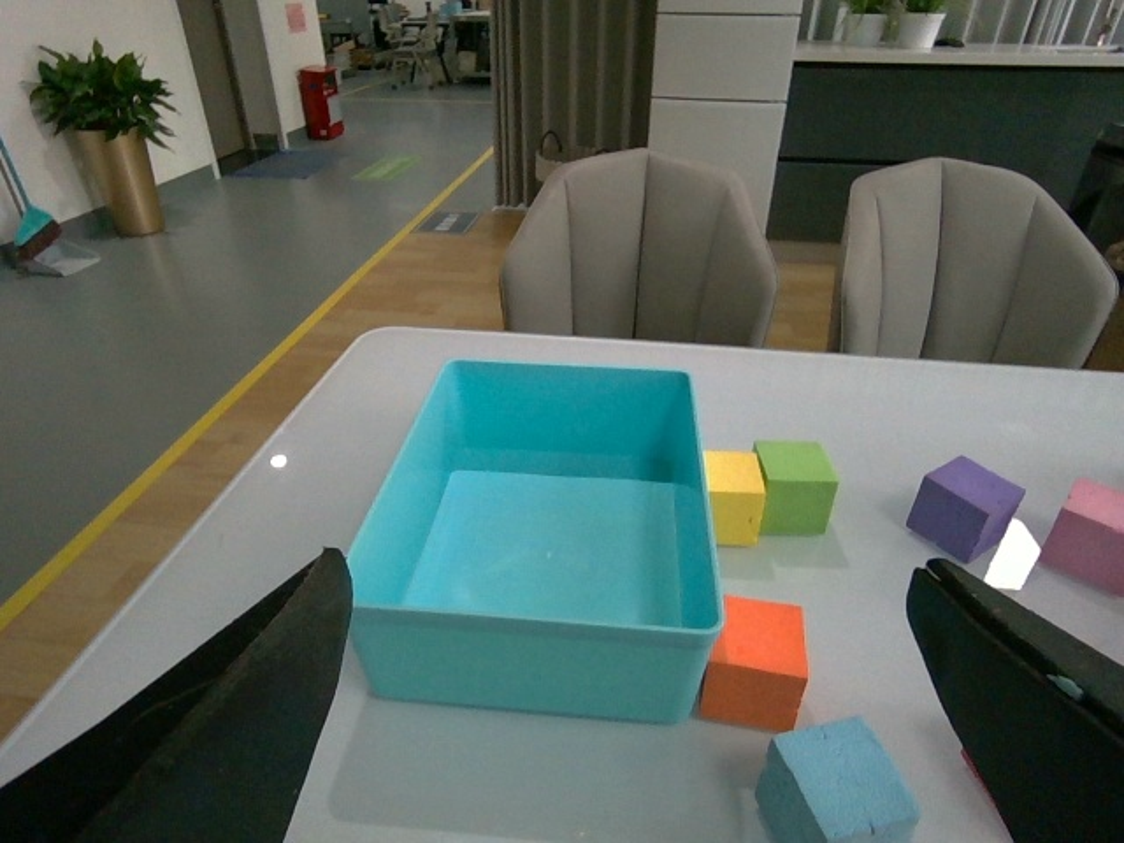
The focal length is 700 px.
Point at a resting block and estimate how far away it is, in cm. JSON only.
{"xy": [966, 504], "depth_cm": 56.9}
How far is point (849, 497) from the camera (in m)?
0.670
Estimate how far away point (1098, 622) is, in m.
0.538
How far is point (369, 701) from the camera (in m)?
0.479
